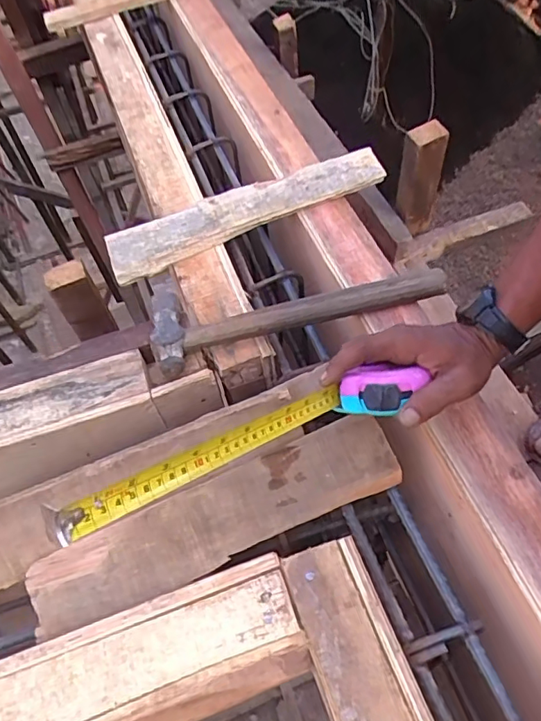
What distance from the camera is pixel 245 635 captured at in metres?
0.43

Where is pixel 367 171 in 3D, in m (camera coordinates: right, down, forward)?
(0.121, -0.237, 0.668)

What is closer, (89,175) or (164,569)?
(164,569)

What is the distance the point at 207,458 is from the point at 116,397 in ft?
0.75

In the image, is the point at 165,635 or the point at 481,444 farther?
the point at 481,444

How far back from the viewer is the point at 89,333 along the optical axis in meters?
1.02

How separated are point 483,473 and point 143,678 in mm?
332

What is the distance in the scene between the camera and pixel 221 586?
454 mm

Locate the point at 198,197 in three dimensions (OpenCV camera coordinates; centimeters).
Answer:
(-9.4, -21.2, 69.2)

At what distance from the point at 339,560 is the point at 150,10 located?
105.3 cm

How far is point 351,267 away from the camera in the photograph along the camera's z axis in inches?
24.11

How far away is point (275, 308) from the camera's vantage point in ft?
1.82

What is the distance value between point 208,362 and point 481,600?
34.4 centimetres

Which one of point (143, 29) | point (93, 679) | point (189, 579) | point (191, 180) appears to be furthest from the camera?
point (143, 29)

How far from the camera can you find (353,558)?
1.481 ft

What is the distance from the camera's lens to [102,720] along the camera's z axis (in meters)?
0.41

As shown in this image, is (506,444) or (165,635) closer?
(165,635)

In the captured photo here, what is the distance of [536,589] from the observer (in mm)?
423

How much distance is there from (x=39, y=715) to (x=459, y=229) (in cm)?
110.0

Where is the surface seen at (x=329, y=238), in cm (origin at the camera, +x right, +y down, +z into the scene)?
(7.1, -14.6, 63.9)

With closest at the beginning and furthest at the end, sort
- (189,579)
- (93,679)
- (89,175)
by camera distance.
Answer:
(93,679)
(189,579)
(89,175)

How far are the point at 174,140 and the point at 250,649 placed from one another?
0.67 meters

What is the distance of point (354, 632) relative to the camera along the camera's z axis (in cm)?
41.9
